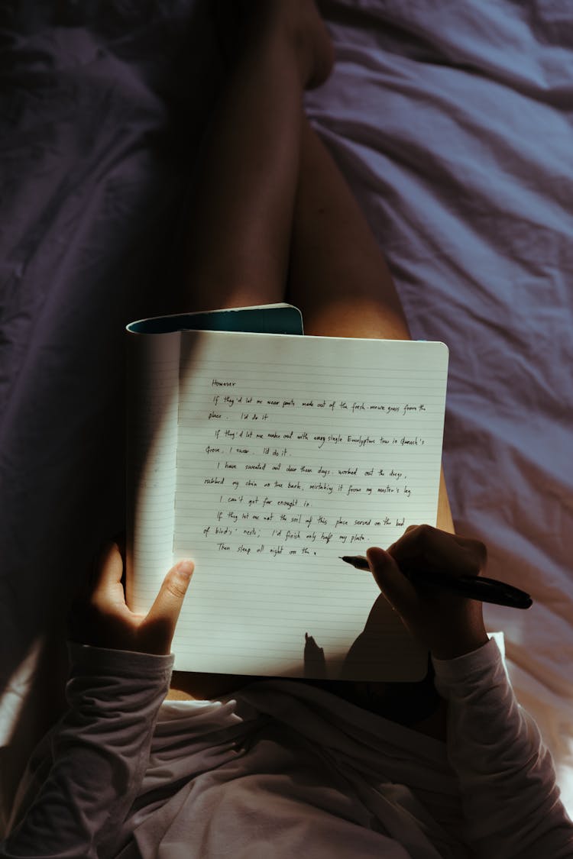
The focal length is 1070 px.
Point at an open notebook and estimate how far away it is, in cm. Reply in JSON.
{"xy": [280, 489], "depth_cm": 75.2}
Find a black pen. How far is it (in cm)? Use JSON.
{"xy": [462, 586], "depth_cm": 68.4}
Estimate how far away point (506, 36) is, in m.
0.991
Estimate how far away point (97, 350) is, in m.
0.909
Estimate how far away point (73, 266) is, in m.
0.927
